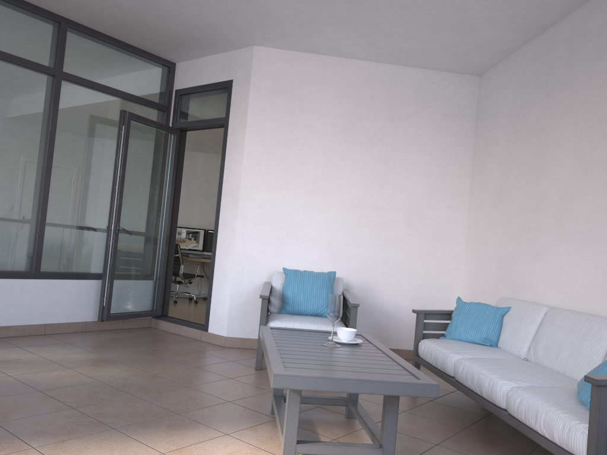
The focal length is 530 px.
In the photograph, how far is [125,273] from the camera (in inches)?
204

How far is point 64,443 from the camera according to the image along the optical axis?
2.42m

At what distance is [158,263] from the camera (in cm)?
556

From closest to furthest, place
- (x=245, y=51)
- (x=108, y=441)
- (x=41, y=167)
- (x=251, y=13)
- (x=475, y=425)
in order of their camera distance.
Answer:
(x=108, y=441) → (x=475, y=425) → (x=251, y=13) → (x=41, y=167) → (x=245, y=51)

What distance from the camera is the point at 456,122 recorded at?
17.4 feet

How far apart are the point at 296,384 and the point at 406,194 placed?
3373 millimetres

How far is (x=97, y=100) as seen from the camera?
202 inches

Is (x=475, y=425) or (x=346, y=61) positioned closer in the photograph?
(x=475, y=425)

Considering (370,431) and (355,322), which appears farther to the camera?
(355,322)

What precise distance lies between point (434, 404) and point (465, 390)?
54 cm

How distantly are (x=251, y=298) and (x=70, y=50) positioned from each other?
9.40 feet

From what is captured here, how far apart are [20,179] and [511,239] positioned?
167 inches

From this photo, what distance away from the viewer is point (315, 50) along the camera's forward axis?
504cm

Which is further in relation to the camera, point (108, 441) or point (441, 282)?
point (441, 282)

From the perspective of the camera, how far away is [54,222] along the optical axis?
4.85 metres

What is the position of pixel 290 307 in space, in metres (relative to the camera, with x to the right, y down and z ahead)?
(-0.11, 0.69, 4.53)

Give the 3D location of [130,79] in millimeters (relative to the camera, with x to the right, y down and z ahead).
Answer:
(-1775, -1519, 5399)

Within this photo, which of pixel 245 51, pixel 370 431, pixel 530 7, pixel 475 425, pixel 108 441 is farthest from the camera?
pixel 245 51

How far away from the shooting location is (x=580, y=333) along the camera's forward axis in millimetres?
3045

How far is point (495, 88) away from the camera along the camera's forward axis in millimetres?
4968

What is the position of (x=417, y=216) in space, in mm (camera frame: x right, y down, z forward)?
(1133, -109, 5217)

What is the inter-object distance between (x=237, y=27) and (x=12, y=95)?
2022mm

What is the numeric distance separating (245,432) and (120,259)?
2862 millimetres
